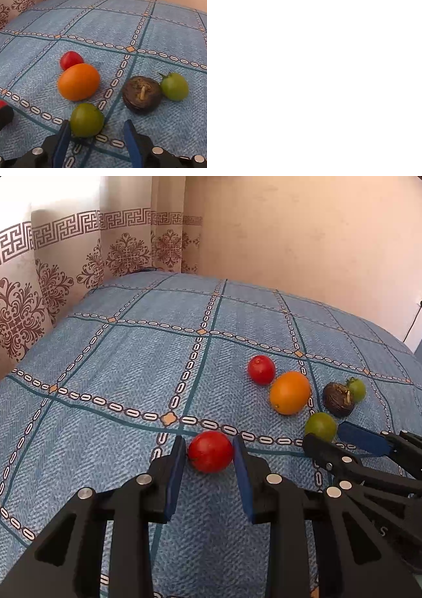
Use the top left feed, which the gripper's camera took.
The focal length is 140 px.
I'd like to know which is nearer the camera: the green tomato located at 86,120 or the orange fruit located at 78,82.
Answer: The green tomato.
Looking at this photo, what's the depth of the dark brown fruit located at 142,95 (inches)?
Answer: 4.7 in.
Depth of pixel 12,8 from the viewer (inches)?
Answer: 13.8 in.
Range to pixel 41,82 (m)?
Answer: 0.165 m.
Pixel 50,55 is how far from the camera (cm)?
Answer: 19.8 cm.
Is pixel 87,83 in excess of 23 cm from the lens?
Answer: No.
